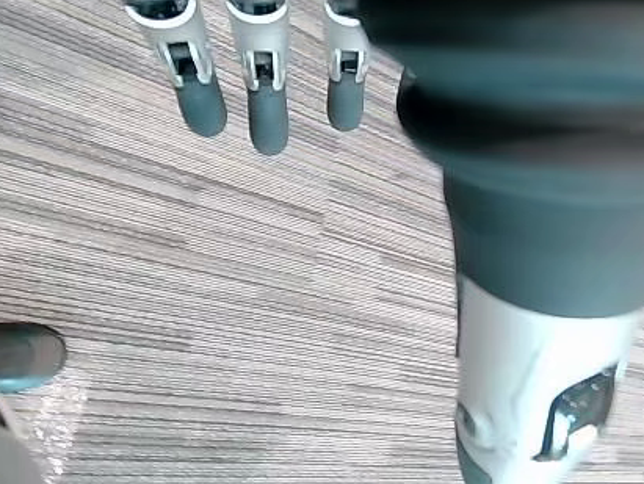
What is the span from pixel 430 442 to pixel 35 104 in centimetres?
73.4

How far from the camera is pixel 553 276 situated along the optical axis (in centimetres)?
6.4

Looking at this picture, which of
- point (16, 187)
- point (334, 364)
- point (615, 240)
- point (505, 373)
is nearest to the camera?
point (615, 240)

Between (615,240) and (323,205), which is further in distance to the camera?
(323,205)

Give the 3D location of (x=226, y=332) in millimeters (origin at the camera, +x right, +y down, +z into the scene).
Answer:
(-126, 118, 631)

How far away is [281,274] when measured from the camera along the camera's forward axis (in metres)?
0.67

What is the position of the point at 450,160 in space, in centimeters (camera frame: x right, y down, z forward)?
(1.7, -1.1, 6.2)

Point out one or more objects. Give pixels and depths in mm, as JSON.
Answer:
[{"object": "striped grey carpet", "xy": [143, 260], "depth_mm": 588}]

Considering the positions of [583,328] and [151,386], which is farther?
[151,386]

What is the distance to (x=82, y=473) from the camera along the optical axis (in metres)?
0.55

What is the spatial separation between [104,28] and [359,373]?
0.58 metres

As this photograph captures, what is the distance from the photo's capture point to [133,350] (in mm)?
579

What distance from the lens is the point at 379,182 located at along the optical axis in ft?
2.52

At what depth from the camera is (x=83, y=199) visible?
0.56 m

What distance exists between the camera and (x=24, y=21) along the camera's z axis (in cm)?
54.4

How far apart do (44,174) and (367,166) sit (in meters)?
0.45

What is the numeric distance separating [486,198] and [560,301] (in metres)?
0.02

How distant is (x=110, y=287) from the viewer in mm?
570
